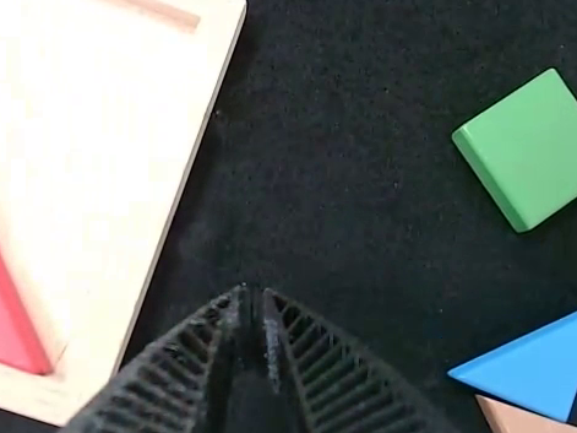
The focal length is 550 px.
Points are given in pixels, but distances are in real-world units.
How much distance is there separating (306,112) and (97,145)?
6.0 cm

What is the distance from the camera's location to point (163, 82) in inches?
6.27

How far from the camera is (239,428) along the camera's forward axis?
0.487ft

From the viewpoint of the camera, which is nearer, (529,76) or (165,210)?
(165,210)

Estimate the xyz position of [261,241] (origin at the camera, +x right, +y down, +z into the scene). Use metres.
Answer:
(-0.008, 0.007, 0.157)

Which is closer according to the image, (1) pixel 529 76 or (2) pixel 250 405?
(2) pixel 250 405

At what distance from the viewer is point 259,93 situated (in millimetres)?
164

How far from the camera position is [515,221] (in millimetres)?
162

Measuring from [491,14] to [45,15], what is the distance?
13.3 cm

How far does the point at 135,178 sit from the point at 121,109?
0.02 meters

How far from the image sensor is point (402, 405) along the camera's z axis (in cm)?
9.5

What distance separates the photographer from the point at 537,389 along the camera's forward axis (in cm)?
15.2

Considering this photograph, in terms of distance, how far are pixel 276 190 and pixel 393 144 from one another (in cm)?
3.8

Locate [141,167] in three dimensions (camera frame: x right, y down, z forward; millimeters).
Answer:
(-41, -13, 155)

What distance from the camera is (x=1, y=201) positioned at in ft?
0.49

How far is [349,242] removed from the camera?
160 mm
